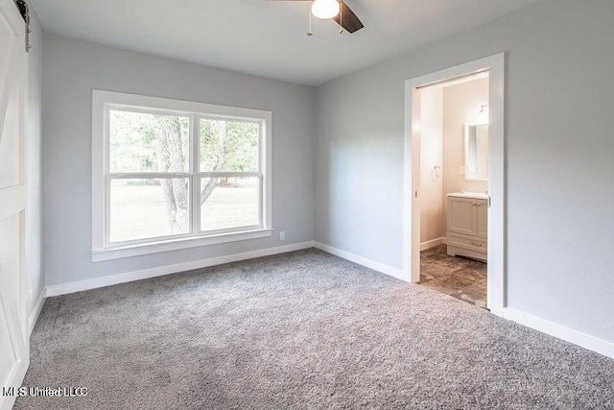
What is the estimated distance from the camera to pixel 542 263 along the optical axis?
2416 millimetres

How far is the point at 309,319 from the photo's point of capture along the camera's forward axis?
8.45 ft

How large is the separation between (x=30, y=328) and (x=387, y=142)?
3.70 m

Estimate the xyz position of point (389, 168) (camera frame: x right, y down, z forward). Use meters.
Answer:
(0.98, -0.43, 3.65)

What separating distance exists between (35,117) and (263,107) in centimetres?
248

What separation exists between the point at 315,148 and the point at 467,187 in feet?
8.14

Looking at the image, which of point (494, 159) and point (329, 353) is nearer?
point (329, 353)

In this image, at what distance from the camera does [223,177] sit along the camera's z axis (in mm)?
4148

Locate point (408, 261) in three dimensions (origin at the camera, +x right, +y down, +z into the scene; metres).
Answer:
(1.13, 0.63, 3.46)

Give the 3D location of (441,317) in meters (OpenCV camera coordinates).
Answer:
(1.13, 0.94, 2.61)

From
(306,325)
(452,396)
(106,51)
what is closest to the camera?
(452,396)

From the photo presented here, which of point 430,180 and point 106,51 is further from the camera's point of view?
point 430,180

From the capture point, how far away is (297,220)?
4812 mm

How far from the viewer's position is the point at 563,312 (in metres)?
2.31

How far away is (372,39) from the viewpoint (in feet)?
10.1

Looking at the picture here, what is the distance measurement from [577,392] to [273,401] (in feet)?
5.47

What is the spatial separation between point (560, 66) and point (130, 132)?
4009mm

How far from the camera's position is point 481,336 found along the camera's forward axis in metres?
2.30

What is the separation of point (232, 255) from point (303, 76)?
8.67 feet

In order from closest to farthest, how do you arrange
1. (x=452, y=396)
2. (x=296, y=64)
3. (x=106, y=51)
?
(x=452, y=396) → (x=106, y=51) → (x=296, y=64)

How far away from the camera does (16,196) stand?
1781 mm

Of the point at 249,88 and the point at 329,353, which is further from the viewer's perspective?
the point at 249,88

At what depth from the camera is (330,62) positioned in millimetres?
3744
